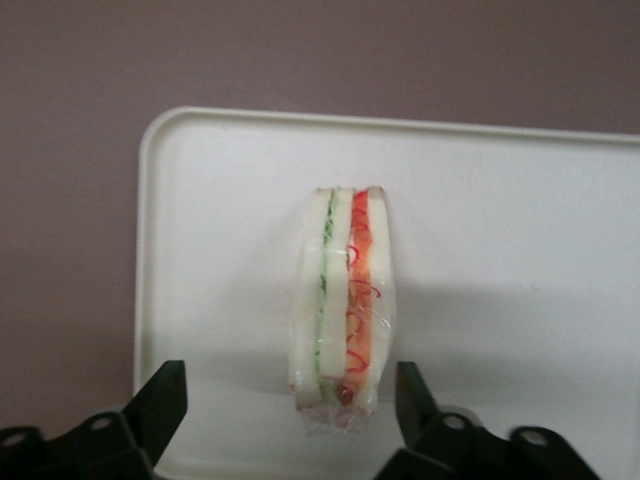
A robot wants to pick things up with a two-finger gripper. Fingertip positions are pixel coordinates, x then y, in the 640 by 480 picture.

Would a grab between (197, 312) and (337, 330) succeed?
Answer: No

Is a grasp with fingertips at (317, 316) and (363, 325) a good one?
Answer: No

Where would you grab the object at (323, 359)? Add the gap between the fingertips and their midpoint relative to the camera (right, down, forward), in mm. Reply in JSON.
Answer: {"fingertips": [[276, 309], [405, 332]], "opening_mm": 70, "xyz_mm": [9, 40, 206]}

